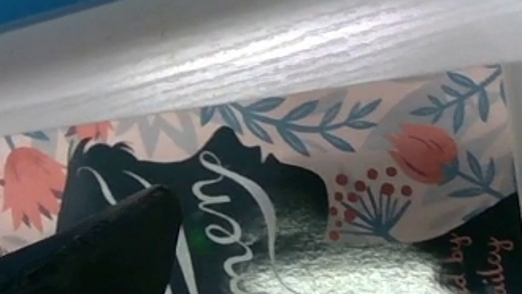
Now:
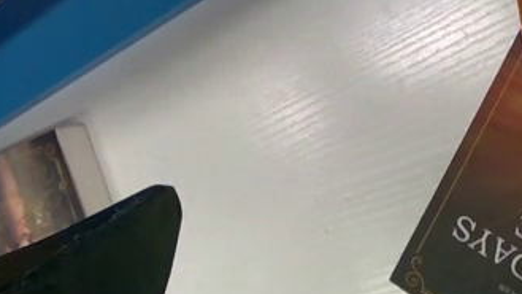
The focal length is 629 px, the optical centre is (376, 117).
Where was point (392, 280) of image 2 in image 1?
out of view
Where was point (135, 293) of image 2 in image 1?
on the gripper
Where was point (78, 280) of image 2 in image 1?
on the gripper
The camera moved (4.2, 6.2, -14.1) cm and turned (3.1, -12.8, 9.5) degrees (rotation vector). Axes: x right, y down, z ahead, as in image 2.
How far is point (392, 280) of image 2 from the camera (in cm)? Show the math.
In image 1: out of view, so can't triangulate
Depth by eye ≈ 34.8 cm
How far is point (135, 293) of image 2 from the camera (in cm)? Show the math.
In image 1: it moves with the camera, so can't triangulate
Depth by eye ≈ 12.4 cm
